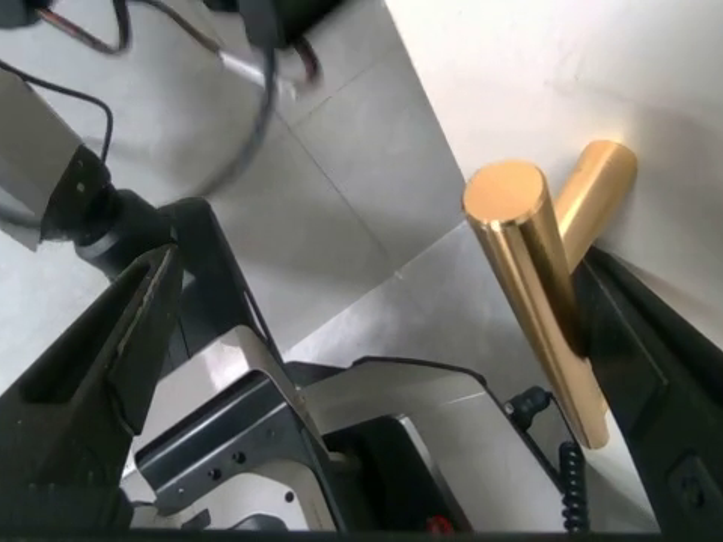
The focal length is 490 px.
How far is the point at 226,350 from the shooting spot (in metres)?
0.463

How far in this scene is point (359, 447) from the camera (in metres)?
0.671

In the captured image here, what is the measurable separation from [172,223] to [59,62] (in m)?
0.234

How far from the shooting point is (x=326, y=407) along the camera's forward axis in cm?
71.6

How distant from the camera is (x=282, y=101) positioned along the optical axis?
731mm

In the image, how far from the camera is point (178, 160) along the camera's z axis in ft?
2.382

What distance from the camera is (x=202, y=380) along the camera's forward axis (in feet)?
1.495

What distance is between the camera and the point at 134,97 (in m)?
0.638

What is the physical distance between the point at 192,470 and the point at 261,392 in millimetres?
98

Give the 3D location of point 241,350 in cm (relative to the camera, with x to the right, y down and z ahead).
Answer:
(-11.4, 7.5, 45.9)

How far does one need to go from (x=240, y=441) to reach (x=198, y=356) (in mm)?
91

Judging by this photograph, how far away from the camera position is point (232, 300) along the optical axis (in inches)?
23.73

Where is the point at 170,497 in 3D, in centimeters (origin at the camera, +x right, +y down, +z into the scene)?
(-17.4, 20.7, 43.8)

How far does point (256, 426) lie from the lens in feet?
1.468

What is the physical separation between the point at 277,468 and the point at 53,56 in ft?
1.785

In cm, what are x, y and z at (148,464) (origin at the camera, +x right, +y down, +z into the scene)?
(-19.2, 17.4, 43.1)

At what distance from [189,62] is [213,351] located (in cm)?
39.6

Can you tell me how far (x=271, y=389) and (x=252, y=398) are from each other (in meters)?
0.019
